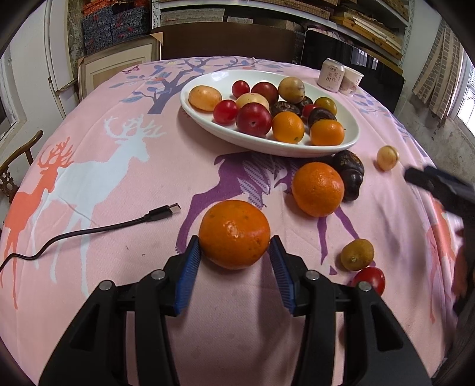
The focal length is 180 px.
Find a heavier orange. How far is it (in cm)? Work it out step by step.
Position in the image: (234, 231)
Edges: (203, 218), (265, 250)
Apparent span = √((265 - 203)² + (250 - 218)²) = 70 px
Real span ≈ 4.1 cm
Depth = focal length × real span / apparent span = 180 × 4.1 / 70 = 10.5 cm
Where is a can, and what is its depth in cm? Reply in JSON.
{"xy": [332, 73], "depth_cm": 34.9}
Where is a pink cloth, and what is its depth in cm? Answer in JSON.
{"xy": [137, 156], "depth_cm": 17.6}
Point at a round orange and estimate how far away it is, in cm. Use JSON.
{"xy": [317, 185], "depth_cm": 12.8}
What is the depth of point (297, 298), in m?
0.064
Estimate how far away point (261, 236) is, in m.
0.102
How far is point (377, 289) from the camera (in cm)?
8.8
